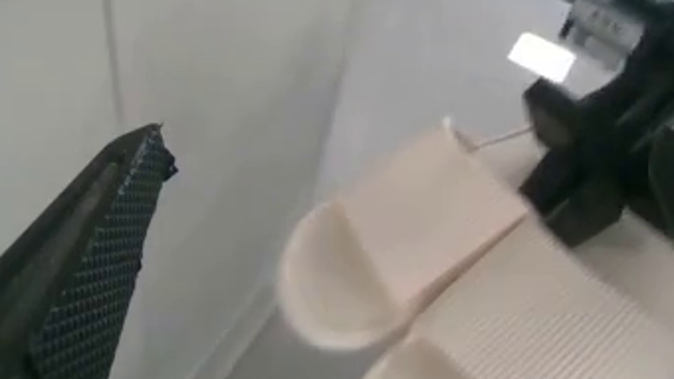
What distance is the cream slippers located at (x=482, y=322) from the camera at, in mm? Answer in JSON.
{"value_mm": 281}

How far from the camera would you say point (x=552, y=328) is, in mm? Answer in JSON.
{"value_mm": 275}

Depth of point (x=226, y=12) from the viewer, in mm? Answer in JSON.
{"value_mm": 365}

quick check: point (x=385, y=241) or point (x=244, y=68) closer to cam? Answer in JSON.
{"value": "point (x=385, y=241)"}

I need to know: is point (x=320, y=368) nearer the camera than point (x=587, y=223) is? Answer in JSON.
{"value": false}

